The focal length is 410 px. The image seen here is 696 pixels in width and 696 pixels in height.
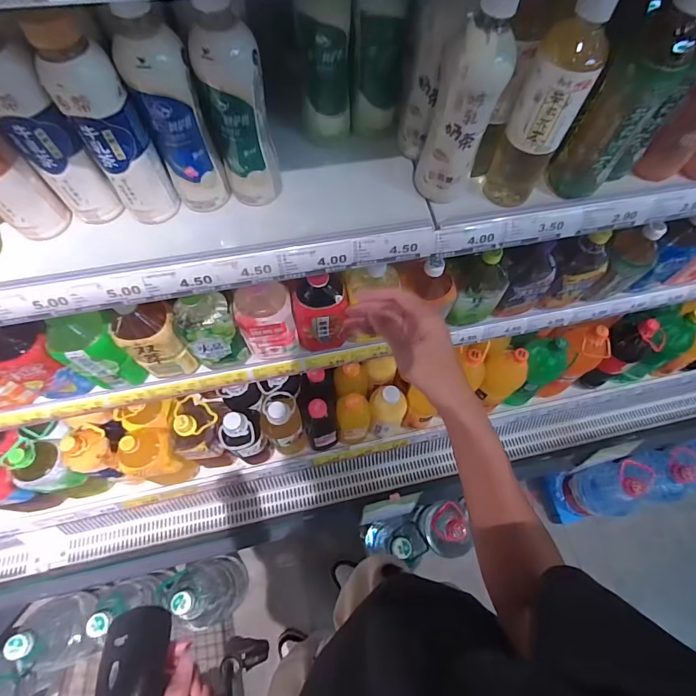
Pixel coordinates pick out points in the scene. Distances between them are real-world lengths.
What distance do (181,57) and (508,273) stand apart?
55.9 centimetres

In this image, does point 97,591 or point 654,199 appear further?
point 97,591

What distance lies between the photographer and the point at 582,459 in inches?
45.12

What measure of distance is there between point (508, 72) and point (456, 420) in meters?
0.332

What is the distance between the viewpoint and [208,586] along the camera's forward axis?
1.077 metres

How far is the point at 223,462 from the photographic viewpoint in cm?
107.1

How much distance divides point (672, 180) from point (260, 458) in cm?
97.5

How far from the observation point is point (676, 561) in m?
1.363

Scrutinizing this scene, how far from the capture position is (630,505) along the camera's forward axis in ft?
4.320

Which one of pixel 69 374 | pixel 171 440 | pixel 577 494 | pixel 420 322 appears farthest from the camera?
pixel 577 494

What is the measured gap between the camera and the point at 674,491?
48.82 inches

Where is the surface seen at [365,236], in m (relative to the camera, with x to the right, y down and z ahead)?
(0.022, -0.134, 0.489)

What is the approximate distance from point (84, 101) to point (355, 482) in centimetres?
101.3

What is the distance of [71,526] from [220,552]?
0.422m

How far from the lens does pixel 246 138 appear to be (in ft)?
1.399

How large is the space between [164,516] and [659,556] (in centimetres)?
161.0

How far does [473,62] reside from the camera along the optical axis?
357 millimetres

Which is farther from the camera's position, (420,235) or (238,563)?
(238,563)

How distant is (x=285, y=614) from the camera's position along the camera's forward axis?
4.196 ft

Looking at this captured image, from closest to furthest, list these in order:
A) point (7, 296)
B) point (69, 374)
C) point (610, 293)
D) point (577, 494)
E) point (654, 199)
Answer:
point (7, 296), point (654, 199), point (69, 374), point (610, 293), point (577, 494)

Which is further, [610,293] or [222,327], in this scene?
[610,293]

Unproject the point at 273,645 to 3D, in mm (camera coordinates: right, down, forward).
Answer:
(-224, 895, 1237)

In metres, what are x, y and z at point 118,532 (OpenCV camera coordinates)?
(-0.603, 0.486, 1.097)
